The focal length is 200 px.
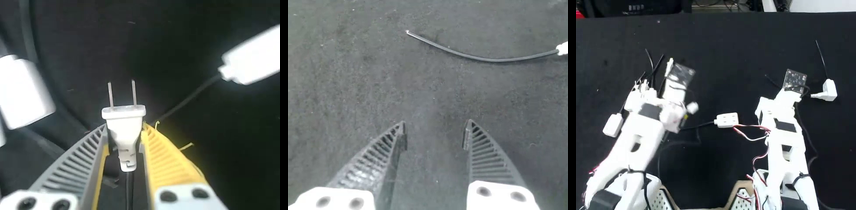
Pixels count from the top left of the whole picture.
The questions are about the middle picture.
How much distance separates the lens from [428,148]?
16.2 centimetres

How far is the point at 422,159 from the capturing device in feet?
0.526

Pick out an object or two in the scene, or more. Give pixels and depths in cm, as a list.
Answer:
- felt-like black bench (354, 65): 18.9 cm

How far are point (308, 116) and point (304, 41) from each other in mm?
79

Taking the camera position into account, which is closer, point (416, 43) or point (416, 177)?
point (416, 177)

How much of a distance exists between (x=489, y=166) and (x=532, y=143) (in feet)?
0.257

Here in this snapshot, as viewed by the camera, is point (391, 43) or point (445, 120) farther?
point (391, 43)

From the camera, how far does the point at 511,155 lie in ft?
0.500

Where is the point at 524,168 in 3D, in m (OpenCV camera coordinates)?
(0.074, 0.050, 0.149)

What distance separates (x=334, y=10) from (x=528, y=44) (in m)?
0.192

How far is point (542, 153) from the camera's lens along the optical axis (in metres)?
0.150

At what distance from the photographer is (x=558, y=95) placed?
0.159 metres

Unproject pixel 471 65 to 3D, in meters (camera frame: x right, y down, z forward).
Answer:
(0.040, -0.032, 0.174)

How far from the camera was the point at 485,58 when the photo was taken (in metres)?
0.174

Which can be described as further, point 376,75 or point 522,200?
point 376,75

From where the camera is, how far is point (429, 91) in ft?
0.568

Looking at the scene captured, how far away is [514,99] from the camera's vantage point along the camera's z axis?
0.162 m

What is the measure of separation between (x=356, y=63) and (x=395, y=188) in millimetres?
118
